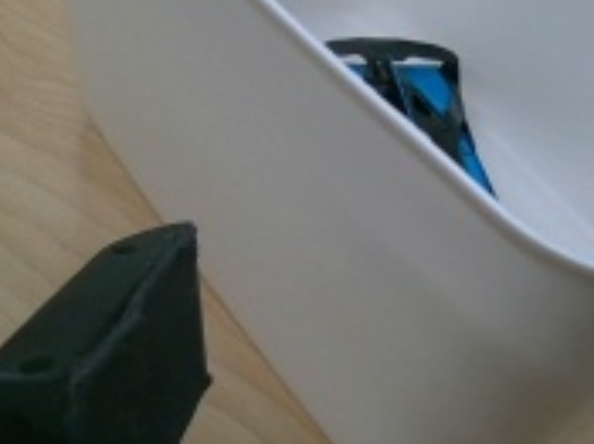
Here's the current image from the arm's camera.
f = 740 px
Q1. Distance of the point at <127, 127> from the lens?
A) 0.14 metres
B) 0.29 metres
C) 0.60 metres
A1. B) 0.29 metres

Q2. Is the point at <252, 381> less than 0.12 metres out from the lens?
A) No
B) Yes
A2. A) No

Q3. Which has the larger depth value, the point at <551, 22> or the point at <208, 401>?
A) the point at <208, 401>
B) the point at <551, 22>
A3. B) the point at <551, 22>

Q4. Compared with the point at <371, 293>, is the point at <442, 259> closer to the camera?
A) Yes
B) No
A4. A) Yes

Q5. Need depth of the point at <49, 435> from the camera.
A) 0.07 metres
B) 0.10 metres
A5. A) 0.07 metres

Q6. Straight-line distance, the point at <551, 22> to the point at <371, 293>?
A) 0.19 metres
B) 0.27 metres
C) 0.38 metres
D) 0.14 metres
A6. A) 0.19 metres

